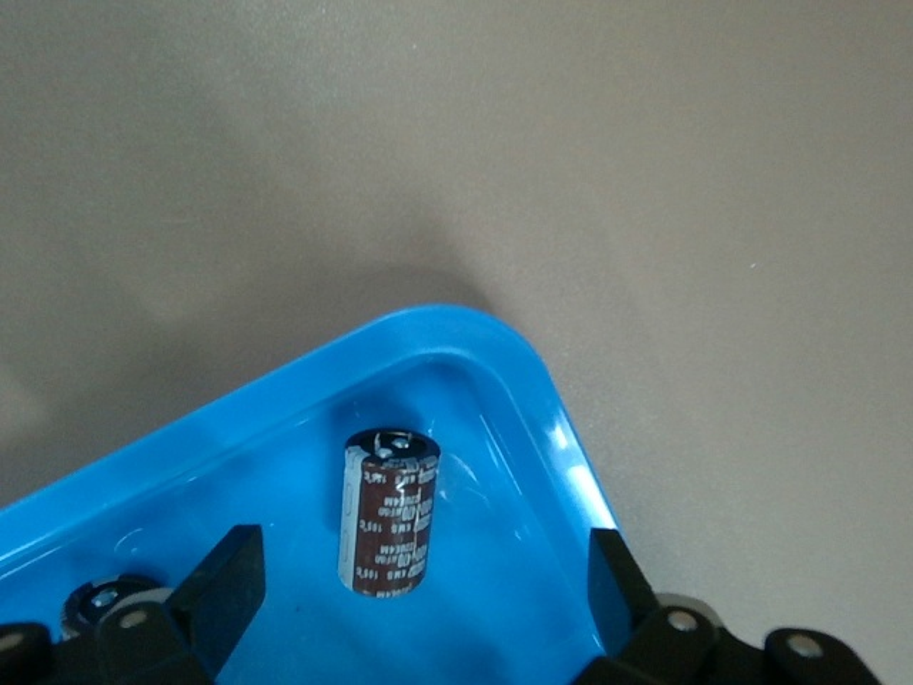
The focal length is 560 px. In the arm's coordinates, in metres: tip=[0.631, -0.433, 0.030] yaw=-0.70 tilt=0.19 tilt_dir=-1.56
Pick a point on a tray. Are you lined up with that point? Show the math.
Tray: pixel (495, 614)
Where the gripper would land: (424, 545)
Offset right in the picture ≈ 0.028 m
Offset up in the picture ≈ -0.051 m
Picture right, in the arm's axes = (cos(yaw), sin(yaw)) = (cos(-0.70), sin(-0.70)) = (0.765, -0.644)
Picture up, in the arm's axes = (-sin(yaw), cos(yaw)) = (0.644, 0.765)
Move = offset right × picture right + offset up × picture up = 0.028 × (0.765, -0.644) + (-0.051) × (0.644, 0.765) = (-0.011, -0.057) m
Target = tip + move = (0.631, -0.433) + (-0.011, -0.057) = (0.620, -0.490) m
Length of the move = √((-0.011)² + (-0.057)²) = 0.058 m
Lined up (within 0.02 m)? 0.058 ≥ 0.02, so no
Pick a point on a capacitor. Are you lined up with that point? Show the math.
Capacitor: pixel (391, 463)
Where the gripper would land: (424, 545)
Offset right in the picture ≈ -0.009 m
Offset up in the picture ≈ 0.028 m
Picture right, in the arm's axes = (cos(yaw), sin(yaw)) = (cos(-0.70), sin(-0.70)) = (0.765, -0.644)
Picture up, in the arm's axes = (-sin(yaw), cos(yaw)) = (0.644, 0.765)
Move = offset right × picture right + offset up × picture up = -0.009 × (0.765, -0.644) + 0.028 × (0.644, 0.765) = (0.011, 0.027) m
Target = tip + move = (0.631, -0.433) + (0.011, 0.027) = (0.642, -0.406) m
Length of the move = √(0.011² + 0.027²) = 0.029 m
Lined up (within 0.02 m)? 0.029 ≥ 0.02, so no
